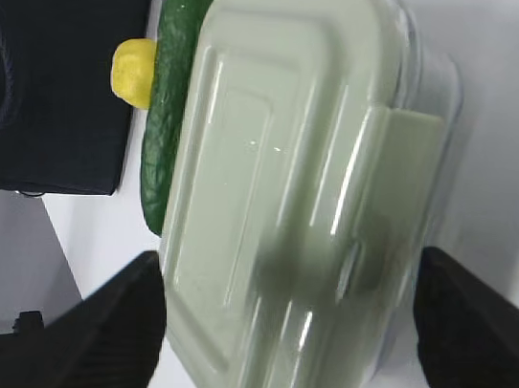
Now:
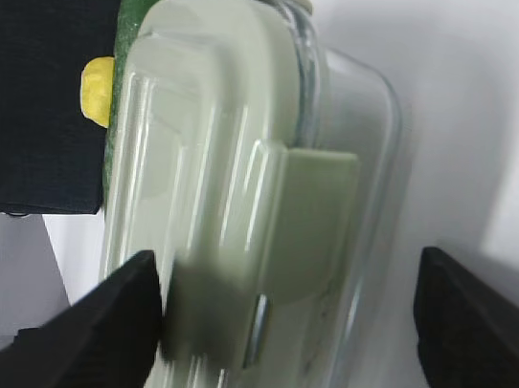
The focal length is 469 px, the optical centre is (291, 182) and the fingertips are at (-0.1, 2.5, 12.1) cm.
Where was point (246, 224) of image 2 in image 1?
[343, 184]
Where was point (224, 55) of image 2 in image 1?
[328, 28]
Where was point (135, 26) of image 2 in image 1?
[182, 7]
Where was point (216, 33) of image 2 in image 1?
[317, 9]
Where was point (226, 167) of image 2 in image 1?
[326, 129]
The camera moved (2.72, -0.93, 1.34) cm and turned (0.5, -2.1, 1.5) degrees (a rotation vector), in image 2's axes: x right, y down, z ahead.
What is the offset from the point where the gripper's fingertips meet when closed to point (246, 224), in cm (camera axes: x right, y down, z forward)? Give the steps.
Same point in image 1: (343, 184)
Lens distortion: small
Corrected for the turn = (343, 184) rotated by (-0.5, 2.1, -1.5) degrees = (361, 187)
Parallax in x = 361 - 246 = 115 px
Pixels from centre = 361 - 291 = 70 px
Depth = (focal length · move right - pixels from centre · move ahead) / parallax = (469 · 2.72 - 70 · 1.34) / 115 = (1275.68 - 93.8) / 115 = 1181.88 / 115 = 10.3 cm
Right of the camera = (x - centre x) · depth / focal length = (246 - 291) · 10.3 / 469 = -1.0 cm
Down from the camera = (y - centre y) · depth / focal length = (224 - 182) · 10.3 / 469 = 0.9 cm
Offset = (right, down, depth) - fingertips = (-1.0, 0.9, 10.3) - (-0.1, 2.5, 12.1) = (-0.9, -1.6, -1.8) cm
If I closed now, would that point be between the fingertips? no
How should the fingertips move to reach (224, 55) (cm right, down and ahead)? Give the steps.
Same point in image 1: (328, 28)
Lens distortion: small
Corrected for the turn = (328, 28) rotated by (-0.5, 2.1, -1.5) degrees = (341, 31)
Parallax in x = 341 - 224 = 117 px
Pixels from centre = 341 - 291 = 50 px
Depth = (focal length · move right - pixels from centre · move ahead) / parallax = (469 · 2.72 - 50 · 1.34) / 117 = (1275.68 - 67) / 117 = 1208.68 / 117 = 10.3 cm
Right of the camera = (x - centre x) · depth / focal length = (224 - 291) · 10.3 / 469 = -1.5 cm
Down from the camera = (y - centre y) · depth / focal length = (55 - 182) · 10.3 / 469 = -2.8 cm
Offset = (right, down, depth) - fingertips = (-1.5, -2.8, 10.3) - (-0.1, 2.5, 12.1) = (-1.4, -5.3, -1.8) cm
If I closed now, would that point be between the fingertips? no
